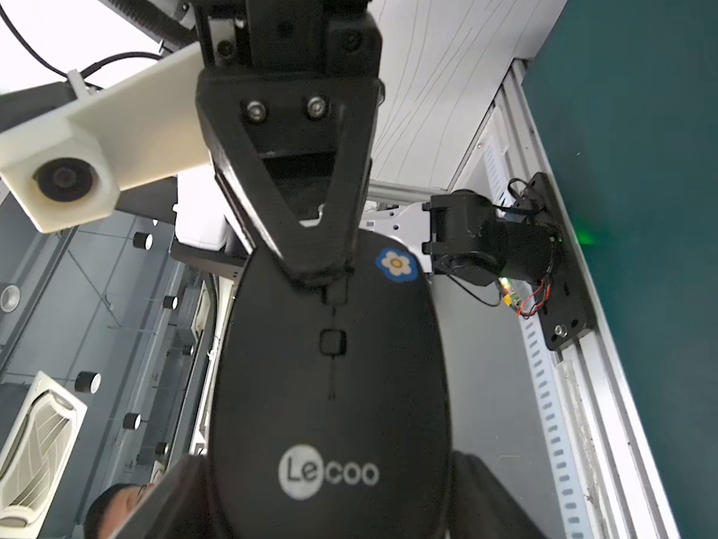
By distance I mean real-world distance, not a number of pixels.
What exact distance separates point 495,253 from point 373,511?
38.2 centimetres

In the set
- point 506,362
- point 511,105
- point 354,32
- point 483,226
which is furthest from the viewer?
point 511,105

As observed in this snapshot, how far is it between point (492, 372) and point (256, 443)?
1.709ft

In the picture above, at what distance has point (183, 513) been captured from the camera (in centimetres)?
6.9

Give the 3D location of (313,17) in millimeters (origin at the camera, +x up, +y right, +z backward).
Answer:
(72, -14, -118)

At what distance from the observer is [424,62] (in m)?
0.581

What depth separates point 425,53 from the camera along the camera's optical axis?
56.9cm

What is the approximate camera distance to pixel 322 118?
4.99 inches

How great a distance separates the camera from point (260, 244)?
4.00 inches

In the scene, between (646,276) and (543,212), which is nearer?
(646,276)

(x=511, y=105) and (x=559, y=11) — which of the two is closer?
(x=559, y=11)

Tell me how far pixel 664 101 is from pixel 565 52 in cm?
17.0

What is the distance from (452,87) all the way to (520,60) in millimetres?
94

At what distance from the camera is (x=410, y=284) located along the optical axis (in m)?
0.101

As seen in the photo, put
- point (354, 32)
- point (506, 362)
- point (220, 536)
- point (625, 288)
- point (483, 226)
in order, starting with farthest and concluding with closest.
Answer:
point (506, 362) > point (483, 226) > point (625, 288) > point (354, 32) > point (220, 536)

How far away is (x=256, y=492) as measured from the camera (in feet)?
0.245

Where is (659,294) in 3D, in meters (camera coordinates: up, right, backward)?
(-0.017, 0.232, -0.340)

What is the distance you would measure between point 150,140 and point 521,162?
0.506m

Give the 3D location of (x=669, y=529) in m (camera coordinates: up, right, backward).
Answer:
(-0.170, 0.215, -0.312)

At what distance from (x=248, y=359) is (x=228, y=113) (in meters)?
0.074

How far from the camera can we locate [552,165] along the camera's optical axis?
48.8 centimetres

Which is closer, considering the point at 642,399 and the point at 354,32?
the point at 354,32

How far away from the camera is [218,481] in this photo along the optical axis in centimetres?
7.6
